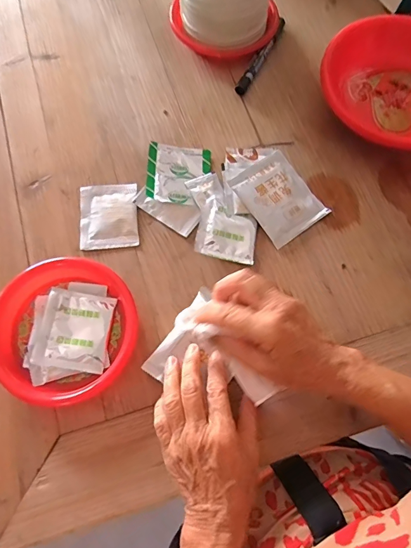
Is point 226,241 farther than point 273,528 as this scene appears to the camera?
Yes

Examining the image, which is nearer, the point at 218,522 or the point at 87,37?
the point at 218,522

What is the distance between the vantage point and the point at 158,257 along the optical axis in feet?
1.406

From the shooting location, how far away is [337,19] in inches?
21.45

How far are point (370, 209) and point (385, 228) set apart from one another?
2.7 centimetres

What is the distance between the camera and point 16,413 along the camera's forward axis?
37.0 centimetres

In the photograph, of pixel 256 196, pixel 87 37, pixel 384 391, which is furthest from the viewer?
pixel 87 37

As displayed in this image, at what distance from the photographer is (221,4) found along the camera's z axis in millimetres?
468

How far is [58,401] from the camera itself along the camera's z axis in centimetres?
37.3

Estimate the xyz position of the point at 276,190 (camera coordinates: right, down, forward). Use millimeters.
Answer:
(81, -95, 440)

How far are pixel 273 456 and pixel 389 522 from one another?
0.110 metres

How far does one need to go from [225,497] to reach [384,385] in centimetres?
15.6

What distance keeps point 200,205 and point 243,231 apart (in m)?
0.057

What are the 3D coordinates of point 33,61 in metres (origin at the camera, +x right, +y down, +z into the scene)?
(-0.230, -0.284, 0.518)

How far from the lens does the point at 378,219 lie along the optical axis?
1.456 feet

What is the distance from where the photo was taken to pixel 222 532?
1.003 ft

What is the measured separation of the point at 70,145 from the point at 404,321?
43.5 centimetres

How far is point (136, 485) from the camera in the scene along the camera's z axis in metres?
0.359

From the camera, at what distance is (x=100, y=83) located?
0.507 m

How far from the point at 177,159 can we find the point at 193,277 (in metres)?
0.146

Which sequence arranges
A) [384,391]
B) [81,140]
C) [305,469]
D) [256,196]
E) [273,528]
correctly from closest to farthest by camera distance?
1. [384,391]
2. [273,528]
3. [305,469]
4. [256,196]
5. [81,140]

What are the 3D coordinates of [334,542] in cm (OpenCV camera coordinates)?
(9.3, 19.4, 27.9)
